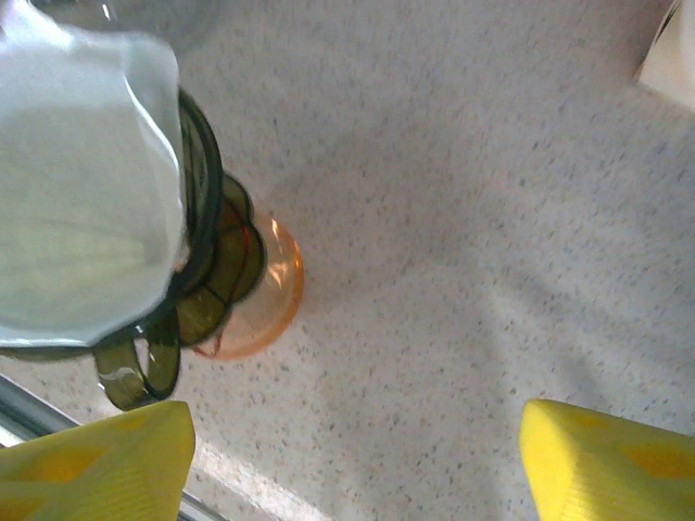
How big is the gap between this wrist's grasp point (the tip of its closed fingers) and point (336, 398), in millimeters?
191

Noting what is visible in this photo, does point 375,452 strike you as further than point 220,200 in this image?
Yes

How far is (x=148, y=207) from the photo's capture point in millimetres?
191

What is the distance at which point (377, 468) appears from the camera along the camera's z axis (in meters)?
0.265

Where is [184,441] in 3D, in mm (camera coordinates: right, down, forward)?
(-35, 38, 90)

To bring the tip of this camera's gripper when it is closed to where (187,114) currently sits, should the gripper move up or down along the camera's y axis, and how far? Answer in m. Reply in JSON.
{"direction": "up", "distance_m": 0.085}

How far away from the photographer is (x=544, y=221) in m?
0.295

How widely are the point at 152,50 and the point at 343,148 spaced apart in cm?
19.8

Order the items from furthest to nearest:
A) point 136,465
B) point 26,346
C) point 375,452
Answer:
1. point 375,452
2. point 26,346
3. point 136,465

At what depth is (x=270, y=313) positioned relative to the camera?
28.8cm

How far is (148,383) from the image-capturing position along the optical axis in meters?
0.141

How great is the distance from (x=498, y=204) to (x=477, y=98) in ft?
0.285

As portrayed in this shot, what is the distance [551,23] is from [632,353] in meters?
0.256

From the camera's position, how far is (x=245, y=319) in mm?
287

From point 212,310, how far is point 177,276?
7.7 centimetres

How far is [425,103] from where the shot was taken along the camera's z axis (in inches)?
12.70

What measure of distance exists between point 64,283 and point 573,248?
29.4 cm

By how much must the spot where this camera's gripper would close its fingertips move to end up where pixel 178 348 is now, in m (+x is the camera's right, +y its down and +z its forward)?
(-0.066, -0.003, 0.066)

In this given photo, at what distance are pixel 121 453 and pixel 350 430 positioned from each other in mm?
220

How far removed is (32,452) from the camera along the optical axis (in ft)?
0.227

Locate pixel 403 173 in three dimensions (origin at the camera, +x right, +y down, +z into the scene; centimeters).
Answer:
(4.0, -6.7, 31.0)

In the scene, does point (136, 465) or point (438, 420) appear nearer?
point (136, 465)

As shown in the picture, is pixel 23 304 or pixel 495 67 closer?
pixel 23 304

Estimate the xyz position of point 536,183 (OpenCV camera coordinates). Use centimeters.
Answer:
(13.4, -5.8, 30.2)

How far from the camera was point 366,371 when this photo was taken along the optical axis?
11.00 inches

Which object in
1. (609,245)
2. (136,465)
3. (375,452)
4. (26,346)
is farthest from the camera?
(609,245)

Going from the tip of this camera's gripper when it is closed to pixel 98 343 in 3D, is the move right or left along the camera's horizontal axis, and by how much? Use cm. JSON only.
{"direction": "left", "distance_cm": 7.3}
